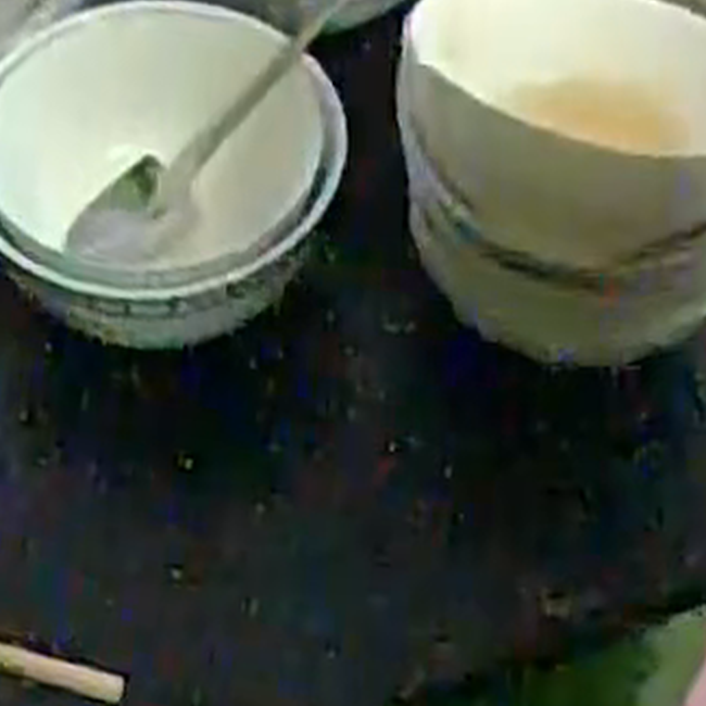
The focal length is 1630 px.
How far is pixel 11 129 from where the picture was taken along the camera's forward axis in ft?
2.016

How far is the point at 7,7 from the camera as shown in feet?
2.213

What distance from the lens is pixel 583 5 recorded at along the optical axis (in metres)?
0.556

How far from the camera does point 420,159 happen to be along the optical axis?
53.8 cm

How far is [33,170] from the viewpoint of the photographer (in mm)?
627

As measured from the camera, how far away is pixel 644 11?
55.4 cm

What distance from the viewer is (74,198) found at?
25.20 inches
